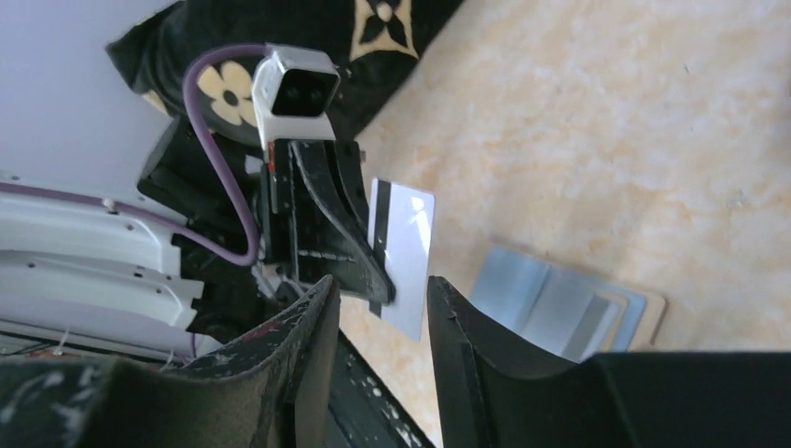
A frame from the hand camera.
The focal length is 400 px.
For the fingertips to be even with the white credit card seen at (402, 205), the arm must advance 7 cm.
